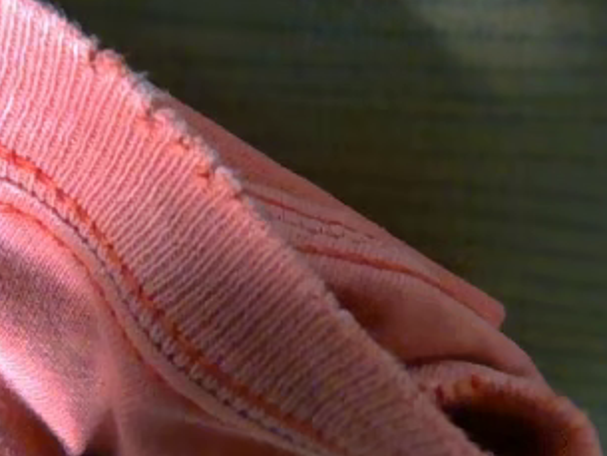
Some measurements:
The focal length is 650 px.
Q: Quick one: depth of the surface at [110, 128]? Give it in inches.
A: 3 inches
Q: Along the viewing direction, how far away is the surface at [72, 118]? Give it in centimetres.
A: 8 centimetres
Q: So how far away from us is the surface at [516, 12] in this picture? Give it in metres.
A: 0.09 metres
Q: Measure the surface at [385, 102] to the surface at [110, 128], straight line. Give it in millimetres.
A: 39 millimetres
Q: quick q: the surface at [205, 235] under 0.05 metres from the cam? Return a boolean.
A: False
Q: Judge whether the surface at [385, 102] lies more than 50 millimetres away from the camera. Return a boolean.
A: True
